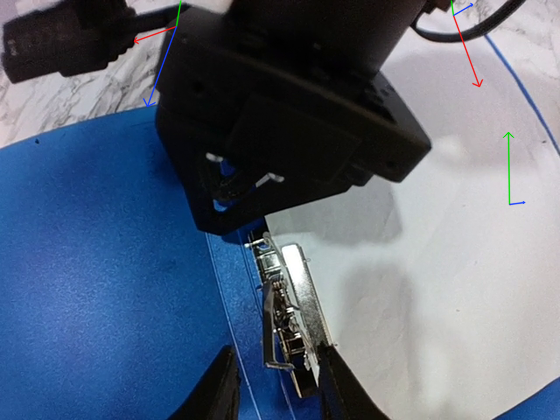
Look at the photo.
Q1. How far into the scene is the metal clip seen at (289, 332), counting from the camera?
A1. 14.5 cm

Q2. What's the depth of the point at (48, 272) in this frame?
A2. 18.1 cm

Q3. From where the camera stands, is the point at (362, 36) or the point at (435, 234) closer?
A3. The point at (362, 36)

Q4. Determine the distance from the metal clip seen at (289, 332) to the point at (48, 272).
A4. 18.8 cm

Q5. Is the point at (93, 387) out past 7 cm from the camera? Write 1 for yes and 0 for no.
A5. 1

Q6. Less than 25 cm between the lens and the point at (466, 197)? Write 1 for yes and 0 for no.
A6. 1

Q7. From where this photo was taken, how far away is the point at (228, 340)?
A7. 15.4 cm

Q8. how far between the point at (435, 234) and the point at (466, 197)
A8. 3.2 cm

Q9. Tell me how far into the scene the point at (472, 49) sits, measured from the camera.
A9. 17.6 cm

